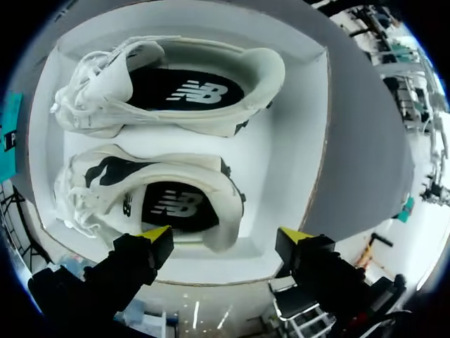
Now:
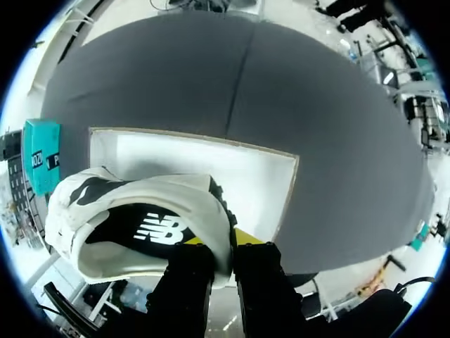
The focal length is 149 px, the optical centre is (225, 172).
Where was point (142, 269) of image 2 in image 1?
moved
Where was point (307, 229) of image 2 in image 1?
[323, 178]
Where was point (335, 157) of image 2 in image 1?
[336, 91]
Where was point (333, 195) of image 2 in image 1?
[342, 135]
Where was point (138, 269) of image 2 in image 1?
moved
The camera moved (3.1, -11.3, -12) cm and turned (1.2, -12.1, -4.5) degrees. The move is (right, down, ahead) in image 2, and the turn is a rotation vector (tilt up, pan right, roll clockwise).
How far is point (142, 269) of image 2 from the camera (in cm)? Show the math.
In image 1: it moved, so can't triangulate
Depth ~ 9.1 cm
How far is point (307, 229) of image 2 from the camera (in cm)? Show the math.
In image 1: (323, 178)
Lens distortion: too large to triangulate
Depth ~ 32.6 cm
